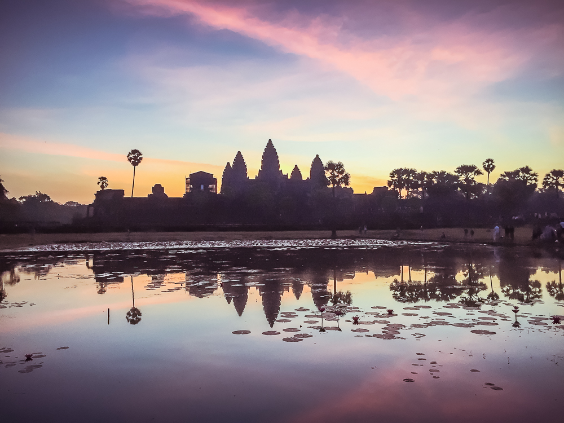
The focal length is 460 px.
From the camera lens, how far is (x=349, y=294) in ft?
41.1

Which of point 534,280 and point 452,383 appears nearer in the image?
point 452,383

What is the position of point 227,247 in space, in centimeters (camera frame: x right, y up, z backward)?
(-414, -270, -3447)

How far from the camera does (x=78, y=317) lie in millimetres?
10141

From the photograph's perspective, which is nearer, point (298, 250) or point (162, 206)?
point (298, 250)

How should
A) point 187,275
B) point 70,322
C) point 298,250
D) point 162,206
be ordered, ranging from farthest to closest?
1. point 162,206
2. point 298,250
3. point 187,275
4. point 70,322

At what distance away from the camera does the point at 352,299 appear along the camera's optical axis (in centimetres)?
1187

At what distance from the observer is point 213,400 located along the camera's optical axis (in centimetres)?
540

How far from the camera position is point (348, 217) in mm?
73625

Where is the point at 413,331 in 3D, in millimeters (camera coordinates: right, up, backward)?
(2401, -2185, -8344)

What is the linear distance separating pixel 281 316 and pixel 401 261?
42.7 ft

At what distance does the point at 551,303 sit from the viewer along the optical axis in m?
10.8

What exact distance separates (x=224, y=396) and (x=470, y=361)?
11.7ft

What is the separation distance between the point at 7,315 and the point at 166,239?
114ft

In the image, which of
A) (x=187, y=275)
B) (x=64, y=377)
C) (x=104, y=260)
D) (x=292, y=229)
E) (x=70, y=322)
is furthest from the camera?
(x=292, y=229)

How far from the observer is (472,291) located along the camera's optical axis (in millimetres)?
12570

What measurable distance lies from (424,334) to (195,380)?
4229 mm

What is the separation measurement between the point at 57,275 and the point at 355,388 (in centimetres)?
1536

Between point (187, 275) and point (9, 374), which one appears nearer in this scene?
point (9, 374)

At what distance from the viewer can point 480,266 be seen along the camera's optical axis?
18.8m

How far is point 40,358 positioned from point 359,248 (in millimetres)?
26390

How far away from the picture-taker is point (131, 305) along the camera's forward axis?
11.4 m

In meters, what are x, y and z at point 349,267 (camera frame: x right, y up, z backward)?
(2.83, -2.36, -19.23)
